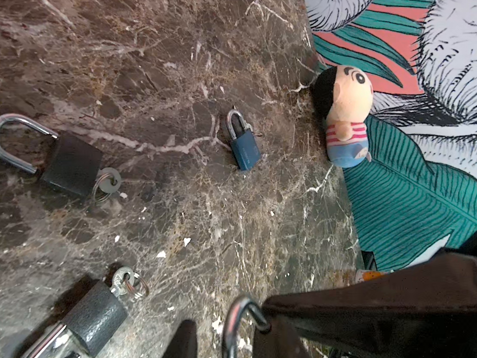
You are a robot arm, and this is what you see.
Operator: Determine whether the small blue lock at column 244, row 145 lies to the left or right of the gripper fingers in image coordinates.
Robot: right
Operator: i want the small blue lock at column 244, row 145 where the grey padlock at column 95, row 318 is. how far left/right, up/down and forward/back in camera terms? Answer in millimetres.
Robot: left: 95, down: 107 and back: 150
